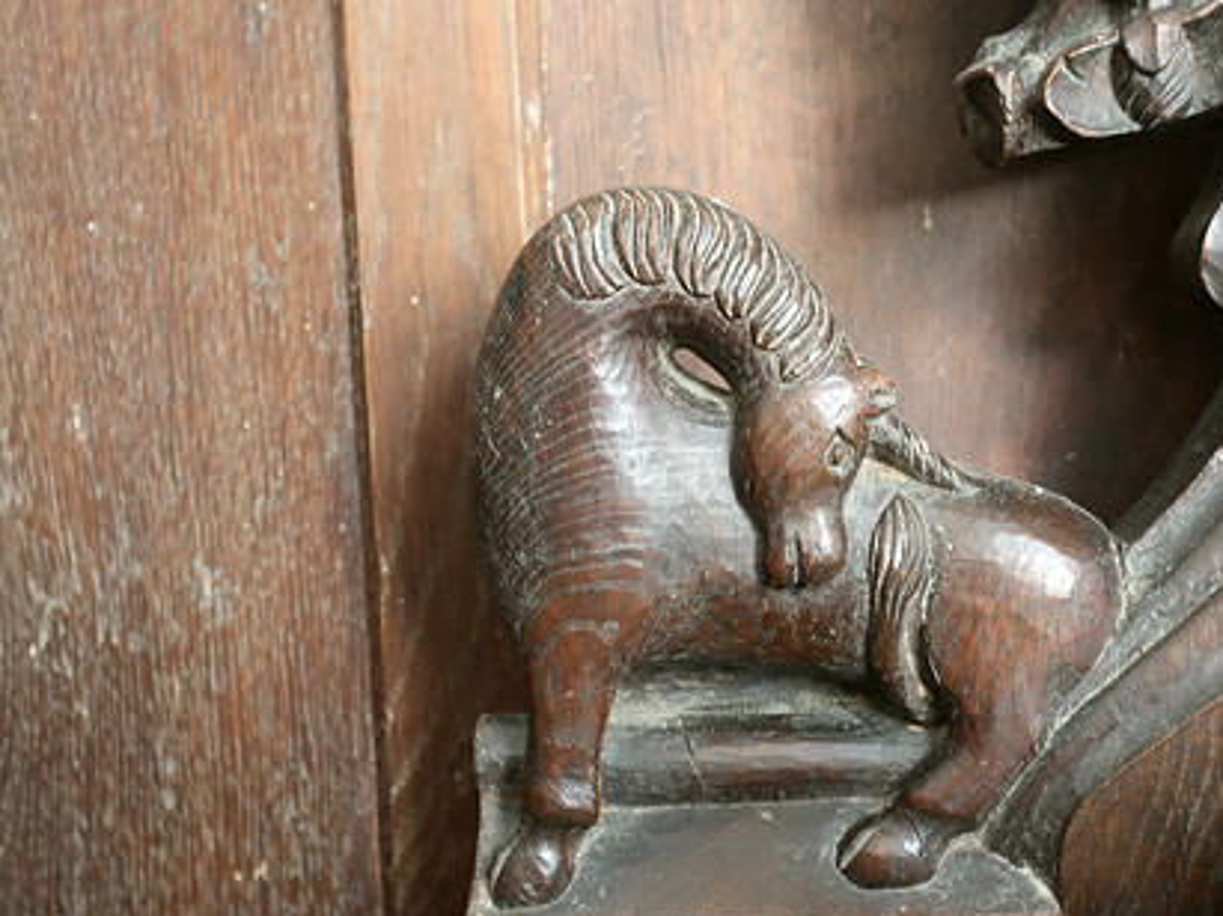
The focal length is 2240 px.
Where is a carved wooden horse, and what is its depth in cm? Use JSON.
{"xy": [748, 524], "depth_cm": 55.0}
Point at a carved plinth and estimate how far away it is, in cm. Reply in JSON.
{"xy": [745, 852], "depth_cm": 56.0}
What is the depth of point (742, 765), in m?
0.567
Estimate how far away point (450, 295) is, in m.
0.619
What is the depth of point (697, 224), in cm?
54.0
